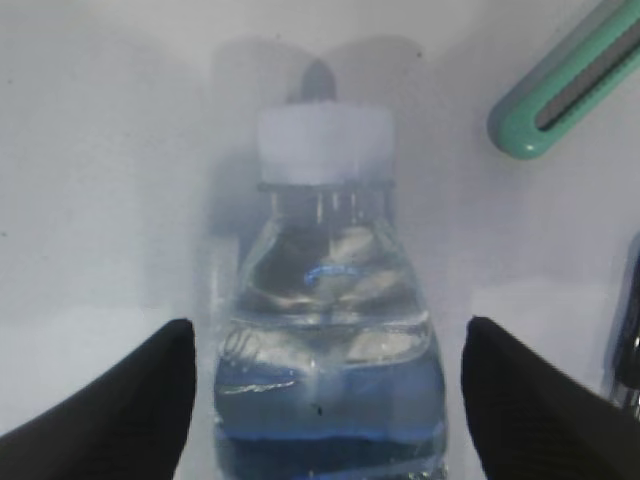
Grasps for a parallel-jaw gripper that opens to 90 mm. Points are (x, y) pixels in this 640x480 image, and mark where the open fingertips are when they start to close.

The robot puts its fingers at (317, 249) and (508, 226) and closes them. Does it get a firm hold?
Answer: No

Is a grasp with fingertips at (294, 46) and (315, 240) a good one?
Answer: Yes

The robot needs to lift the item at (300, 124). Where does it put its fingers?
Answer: [[306, 69], [308, 220]]

